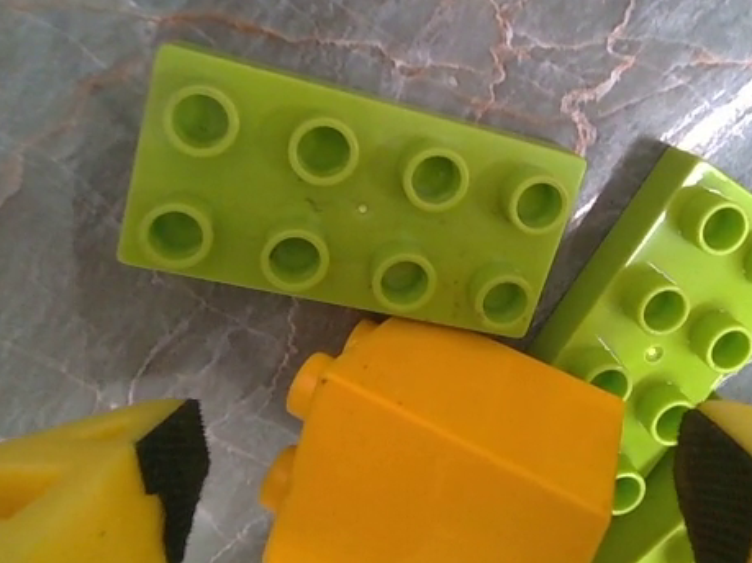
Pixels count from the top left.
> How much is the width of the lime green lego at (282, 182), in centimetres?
3.0 centimetres.
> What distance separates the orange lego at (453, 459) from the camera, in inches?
3.0 inches.
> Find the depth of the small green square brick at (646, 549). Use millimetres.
113 millimetres.
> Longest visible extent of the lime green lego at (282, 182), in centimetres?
6.2 centimetres.
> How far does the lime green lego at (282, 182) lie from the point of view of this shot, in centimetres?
9.0 centimetres.
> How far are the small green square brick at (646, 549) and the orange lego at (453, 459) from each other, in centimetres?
6.0 centimetres.
